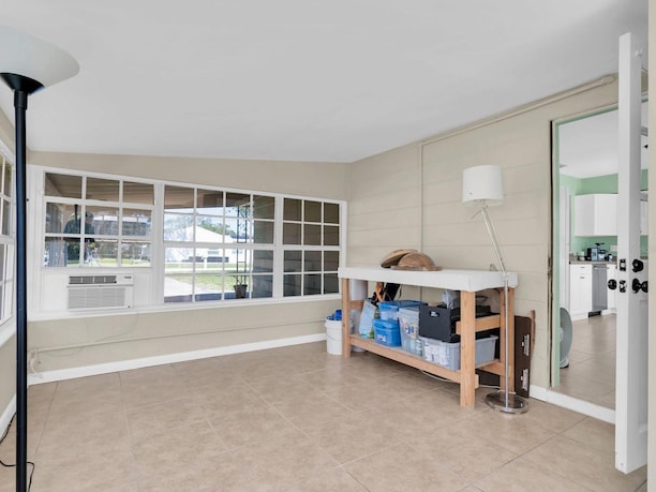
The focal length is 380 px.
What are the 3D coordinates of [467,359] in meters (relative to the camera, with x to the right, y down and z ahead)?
(1.09, 0.89, 2.97)

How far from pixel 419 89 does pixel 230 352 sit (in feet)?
11.1

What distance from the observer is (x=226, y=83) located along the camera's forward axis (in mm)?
2447

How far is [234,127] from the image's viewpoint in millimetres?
3337

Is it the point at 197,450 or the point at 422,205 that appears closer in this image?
the point at 197,450

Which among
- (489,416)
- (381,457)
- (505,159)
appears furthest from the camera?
(505,159)

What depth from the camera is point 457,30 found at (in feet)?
6.69

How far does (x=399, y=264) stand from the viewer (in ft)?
12.1

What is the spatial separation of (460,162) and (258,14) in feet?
8.71

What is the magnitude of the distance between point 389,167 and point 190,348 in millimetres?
3139

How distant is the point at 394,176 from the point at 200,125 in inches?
92.6

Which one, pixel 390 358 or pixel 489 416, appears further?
pixel 390 358

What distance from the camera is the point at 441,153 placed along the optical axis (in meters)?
4.03

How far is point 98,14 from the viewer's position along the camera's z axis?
5.38 ft

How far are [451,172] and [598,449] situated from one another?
258 centimetres

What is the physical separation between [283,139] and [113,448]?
2.92 m

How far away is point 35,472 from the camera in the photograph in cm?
205

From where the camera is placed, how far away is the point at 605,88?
281cm

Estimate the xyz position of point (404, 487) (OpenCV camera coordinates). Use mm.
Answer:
(391, 1233, 1942)

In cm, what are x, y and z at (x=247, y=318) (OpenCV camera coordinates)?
(-97, 87, 455)

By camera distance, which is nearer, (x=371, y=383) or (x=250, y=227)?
(x=371, y=383)

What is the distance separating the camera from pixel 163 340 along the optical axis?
405cm

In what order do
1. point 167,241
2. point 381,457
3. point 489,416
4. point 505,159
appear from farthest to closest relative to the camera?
1. point 167,241
2. point 505,159
3. point 489,416
4. point 381,457
